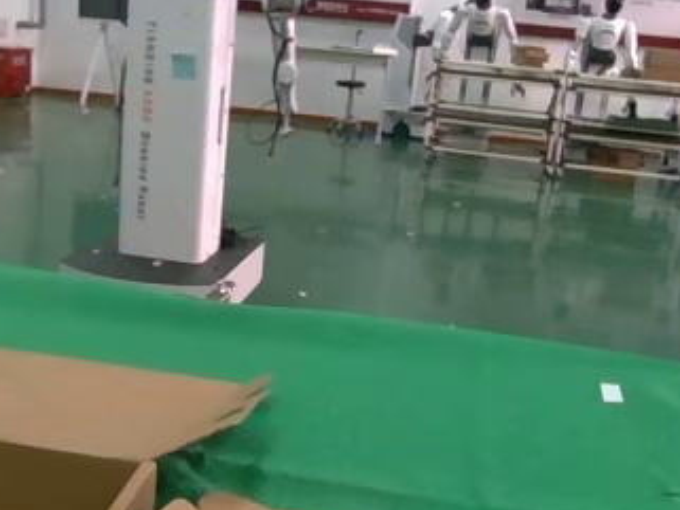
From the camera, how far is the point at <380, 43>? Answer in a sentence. The camera sees the point at <380, 43> at a depth of 663.4 cm.
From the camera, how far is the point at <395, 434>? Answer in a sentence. The camera sees the point at <395, 434> at a depth of 60.1 cm.
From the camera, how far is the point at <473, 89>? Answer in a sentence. The camera sees the point at <473, 89> at a depth of 627.4 cm.
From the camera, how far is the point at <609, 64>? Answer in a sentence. The camera sees the point at <609, 64> at a depth of 593.8 cm.
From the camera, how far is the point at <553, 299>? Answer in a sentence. The camera sees the point at <553, 299> at a depth of 351.0 cm.
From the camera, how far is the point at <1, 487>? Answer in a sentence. The camera sees the point at <1, 487> at a depth of 45.5 cm.
